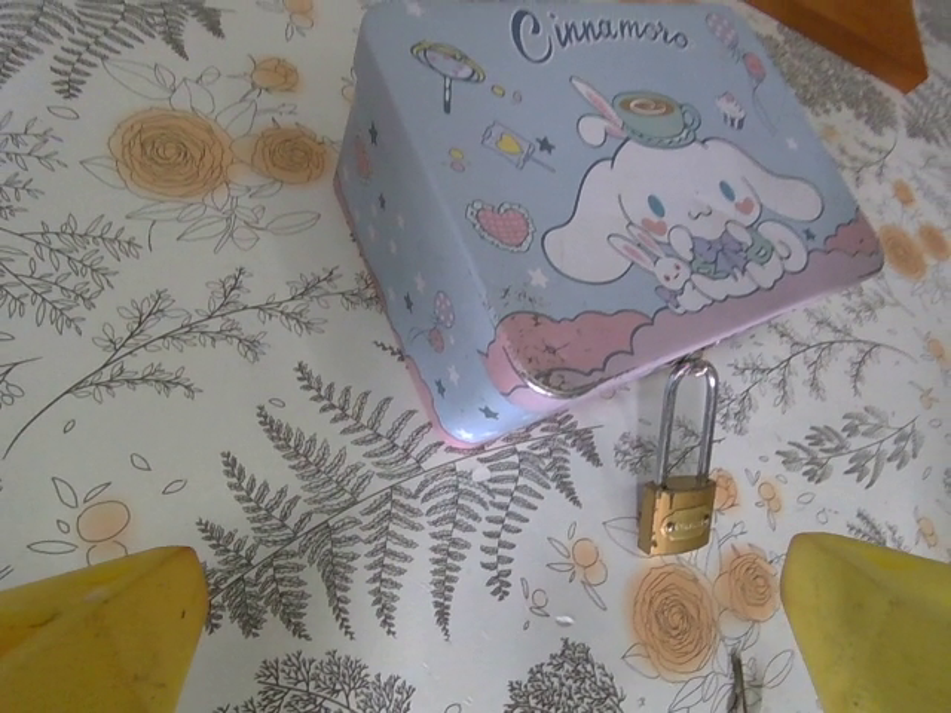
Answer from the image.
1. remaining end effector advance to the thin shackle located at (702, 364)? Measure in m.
Something like 0.116 m.
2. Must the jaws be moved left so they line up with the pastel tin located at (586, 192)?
No.
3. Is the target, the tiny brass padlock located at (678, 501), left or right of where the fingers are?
I'm going with right.
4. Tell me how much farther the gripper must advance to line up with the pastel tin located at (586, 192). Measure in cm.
The pastel tin located at (586, 192): 10.7 cm.
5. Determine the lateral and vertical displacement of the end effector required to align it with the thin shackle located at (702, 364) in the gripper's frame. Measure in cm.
Move the gripper 7.7 cm right and 2.1 cm down.
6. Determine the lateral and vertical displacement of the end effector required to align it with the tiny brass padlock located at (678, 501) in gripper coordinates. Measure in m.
It's 0.070 m right and 0.067 m down.
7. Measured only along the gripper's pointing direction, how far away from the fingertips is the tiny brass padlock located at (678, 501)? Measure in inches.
3.8 in in the pointing direction.
